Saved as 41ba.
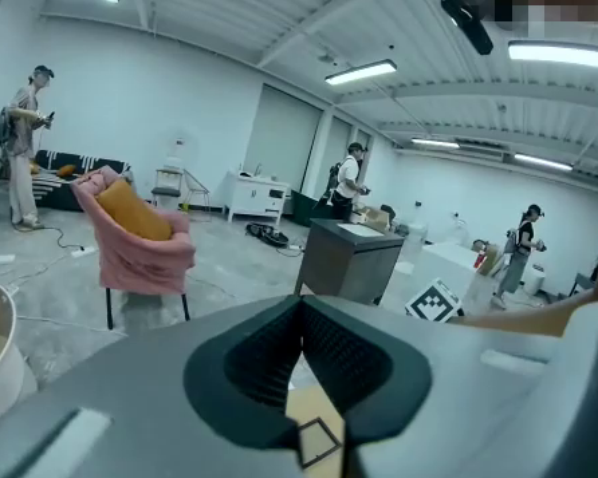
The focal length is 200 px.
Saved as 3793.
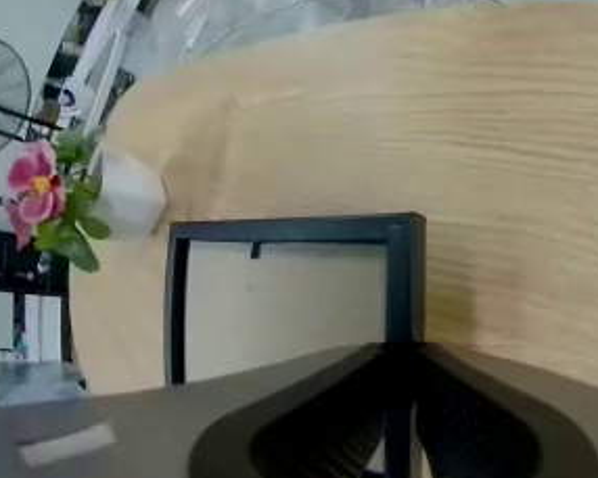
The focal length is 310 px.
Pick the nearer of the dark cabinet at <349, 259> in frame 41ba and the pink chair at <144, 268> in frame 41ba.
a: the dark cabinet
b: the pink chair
b: the pink chair

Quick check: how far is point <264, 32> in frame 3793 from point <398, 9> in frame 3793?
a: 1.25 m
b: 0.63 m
b: 0.63 m

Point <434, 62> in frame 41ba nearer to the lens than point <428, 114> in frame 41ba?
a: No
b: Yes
b: Yes

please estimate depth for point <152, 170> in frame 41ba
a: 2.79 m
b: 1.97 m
a: 2.79 m

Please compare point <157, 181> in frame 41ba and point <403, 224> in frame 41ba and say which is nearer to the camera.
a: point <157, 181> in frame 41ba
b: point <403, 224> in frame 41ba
a: point <157, 181> in frame 41ba

